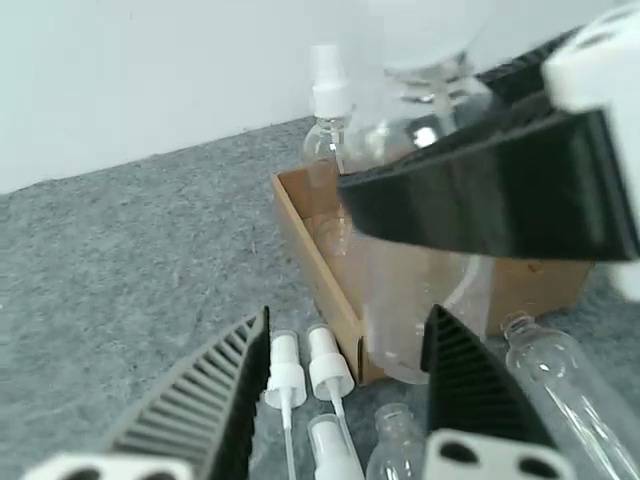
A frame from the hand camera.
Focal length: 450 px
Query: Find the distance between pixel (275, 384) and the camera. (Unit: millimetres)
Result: 224
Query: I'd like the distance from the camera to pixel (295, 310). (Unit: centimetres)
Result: 27.0
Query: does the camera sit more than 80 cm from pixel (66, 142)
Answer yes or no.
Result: No
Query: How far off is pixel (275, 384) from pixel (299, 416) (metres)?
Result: 0.021
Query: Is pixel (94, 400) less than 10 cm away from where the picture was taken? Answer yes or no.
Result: No
